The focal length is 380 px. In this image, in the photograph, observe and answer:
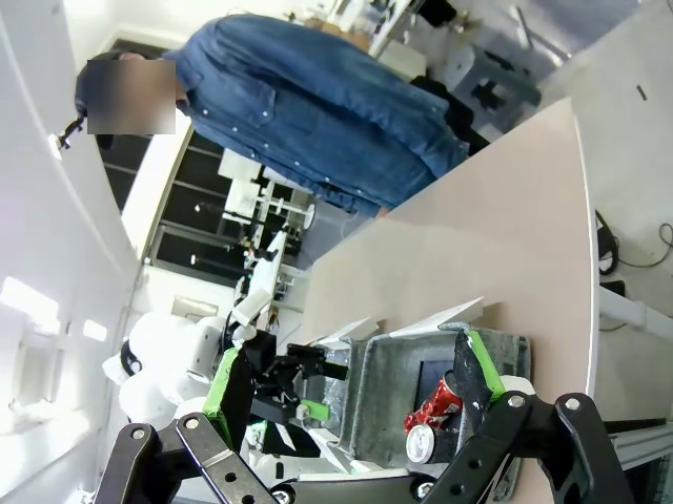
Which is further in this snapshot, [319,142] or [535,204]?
[319,142]

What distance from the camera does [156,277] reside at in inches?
197.23

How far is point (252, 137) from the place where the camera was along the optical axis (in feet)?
2.760

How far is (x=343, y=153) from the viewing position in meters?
0.850

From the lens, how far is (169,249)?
5.026 metres

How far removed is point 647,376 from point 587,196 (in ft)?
2.521

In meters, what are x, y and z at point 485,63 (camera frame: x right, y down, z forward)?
(0.683, -0.878, 1.433)

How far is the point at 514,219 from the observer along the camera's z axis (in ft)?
1.712

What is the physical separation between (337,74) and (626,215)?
3.251ft

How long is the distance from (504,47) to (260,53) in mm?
1717

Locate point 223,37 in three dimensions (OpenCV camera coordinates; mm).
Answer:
(-220, -470, 682)

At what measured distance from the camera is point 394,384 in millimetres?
607

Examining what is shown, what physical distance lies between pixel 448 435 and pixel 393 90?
681mm

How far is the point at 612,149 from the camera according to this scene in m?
1.044

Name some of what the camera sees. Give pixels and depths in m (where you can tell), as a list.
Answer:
- red can (442, 397)
- basket (384, 383): 0.618 m

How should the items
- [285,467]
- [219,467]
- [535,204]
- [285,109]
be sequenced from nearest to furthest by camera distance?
1. [219,467]
2. [535,204]
3. [285,109]
4. [285,467]

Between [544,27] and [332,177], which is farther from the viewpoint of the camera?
[544,27]

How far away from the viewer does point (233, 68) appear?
0.719 m
